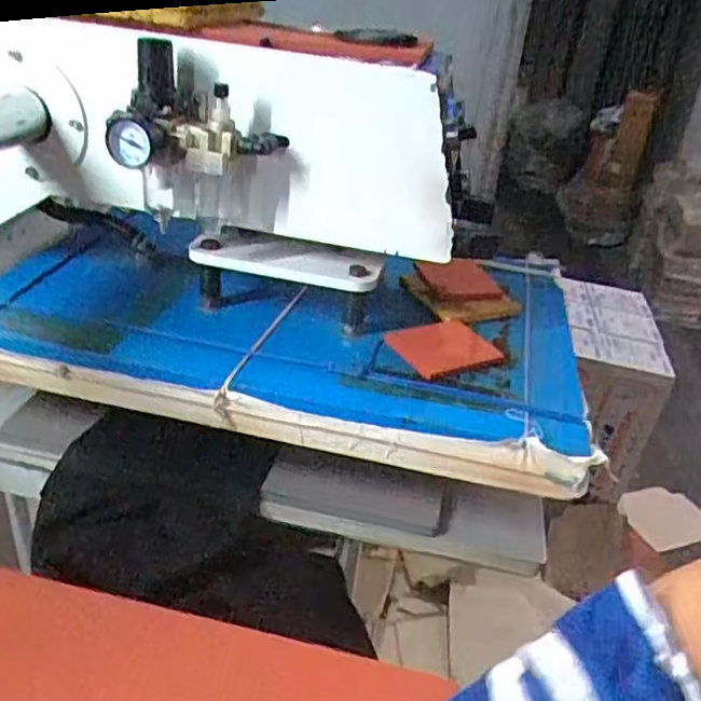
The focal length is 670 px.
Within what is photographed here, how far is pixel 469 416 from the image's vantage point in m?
0.568

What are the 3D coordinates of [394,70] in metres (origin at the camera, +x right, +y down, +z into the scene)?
(0.034, -0.219, 0.521)

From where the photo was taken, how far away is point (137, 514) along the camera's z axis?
0.629m

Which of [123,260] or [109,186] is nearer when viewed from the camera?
[109,186]

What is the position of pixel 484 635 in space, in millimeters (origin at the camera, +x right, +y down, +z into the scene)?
(313, 666, 1555)

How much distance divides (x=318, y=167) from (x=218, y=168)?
0.163m

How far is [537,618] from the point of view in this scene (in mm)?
1558

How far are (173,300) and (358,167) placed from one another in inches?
9.00

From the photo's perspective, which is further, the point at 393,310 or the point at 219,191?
the point at 393,310

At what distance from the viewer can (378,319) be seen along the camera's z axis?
69.0 cm

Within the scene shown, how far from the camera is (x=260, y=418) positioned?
0.590 metres

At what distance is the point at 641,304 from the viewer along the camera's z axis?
6.065ft

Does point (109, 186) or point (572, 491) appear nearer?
point (572, 491)

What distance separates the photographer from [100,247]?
2.410ft

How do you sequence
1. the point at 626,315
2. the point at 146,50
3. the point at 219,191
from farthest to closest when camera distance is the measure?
the point at 626,315, the point at 219,191, the point at 146,50

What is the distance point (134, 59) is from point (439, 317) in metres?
0.382

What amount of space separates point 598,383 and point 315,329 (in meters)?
1.038

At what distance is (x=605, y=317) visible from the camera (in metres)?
1.738

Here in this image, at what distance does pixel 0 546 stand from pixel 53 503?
25.65 inches

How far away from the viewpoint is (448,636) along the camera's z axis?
1.575m

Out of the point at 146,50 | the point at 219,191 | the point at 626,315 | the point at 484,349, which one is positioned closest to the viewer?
the point at 146,50

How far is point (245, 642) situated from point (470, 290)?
43.6 cm

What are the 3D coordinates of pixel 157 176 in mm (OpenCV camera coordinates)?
(-171, -155, 593)
